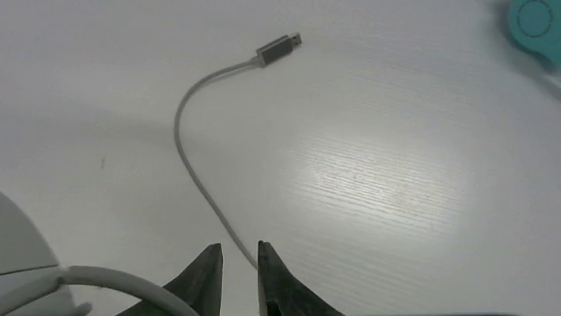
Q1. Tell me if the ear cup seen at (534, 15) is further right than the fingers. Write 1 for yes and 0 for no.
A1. 1

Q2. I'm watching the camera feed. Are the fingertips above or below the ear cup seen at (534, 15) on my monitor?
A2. below

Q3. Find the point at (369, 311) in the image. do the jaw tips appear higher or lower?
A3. higher

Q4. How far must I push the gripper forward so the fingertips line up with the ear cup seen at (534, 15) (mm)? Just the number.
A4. 263

